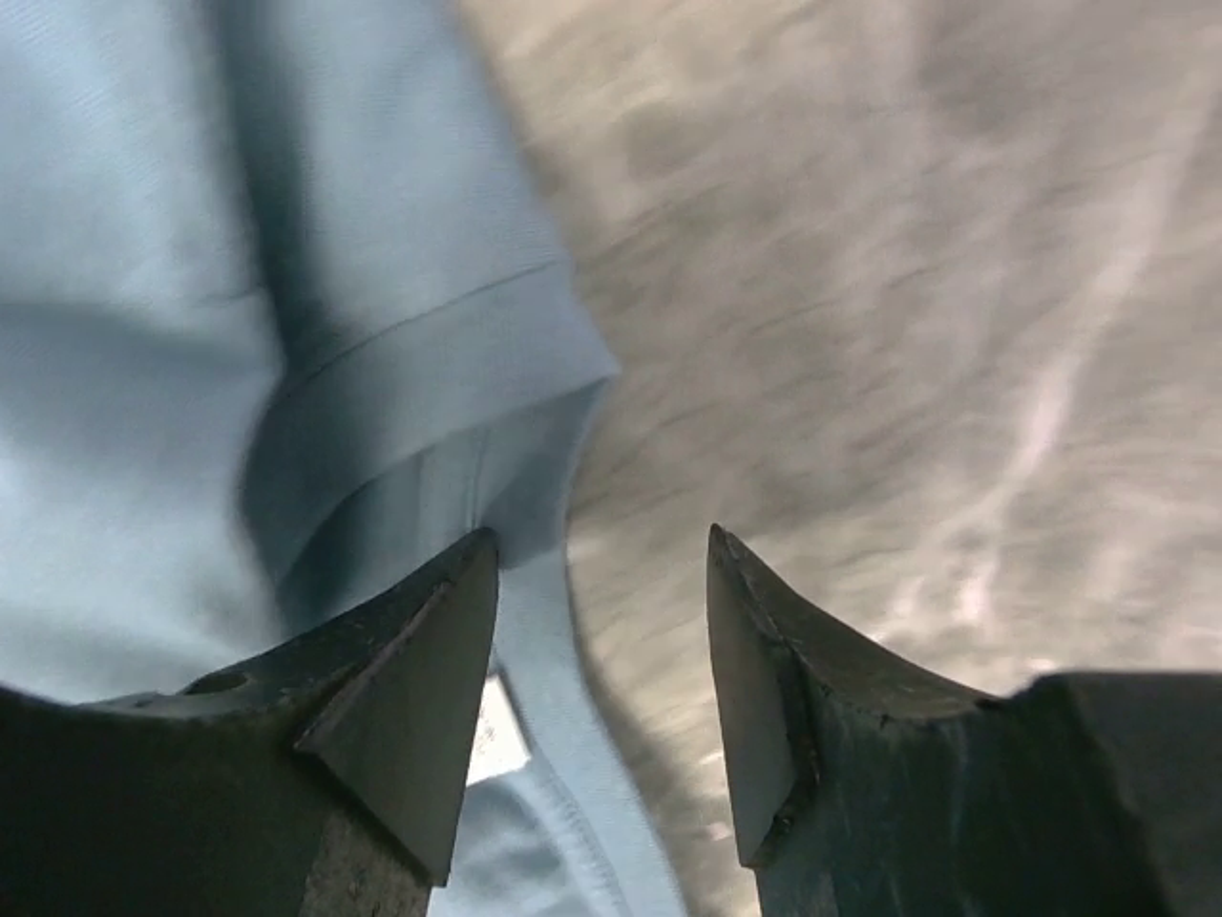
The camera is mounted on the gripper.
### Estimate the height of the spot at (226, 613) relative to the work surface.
Roughly 1.7 cm

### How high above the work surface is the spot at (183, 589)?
Roughly 1.7 cm

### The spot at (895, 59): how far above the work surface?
Roughly 0.0 cm

